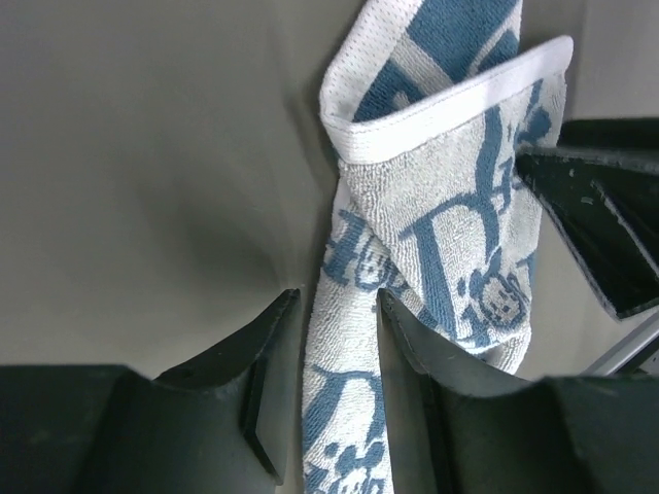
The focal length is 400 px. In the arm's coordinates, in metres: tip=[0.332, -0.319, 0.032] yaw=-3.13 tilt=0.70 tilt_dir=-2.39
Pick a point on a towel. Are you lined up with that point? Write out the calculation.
Towel: pixel (430, 100)
Going straight down, the gripper lands at: (326, 290)
Offset right in the picture ≈ 0.030 m
Offset up in the picture ≈ 0.069 m
Picture right, in the arm's axes = (cos(yaw), sin(yaw)) = (cos(-3.13), sin(-3.13)) = (-1.000, -0.012)
Picture up, in the arm's axes = (-sin(yaw), cos(yaw)) = (0.012, -1.000)
Move = offset right · picture right + offset up · picture up = 0.030 · (-1.000, -0.012) + 0.069 · (0.012, -1.000) = (-0.029, -0.069) m
Goal = tip + move = (0.332, -0.319) + (-0.029, -0.069) = (0.303, -0.388) m
Length of the move = √((-0.029)² + (-0.069)²) = 0.075 m
Lined up (within 0.02 m)? 0.075 ≥ 0.02, so no
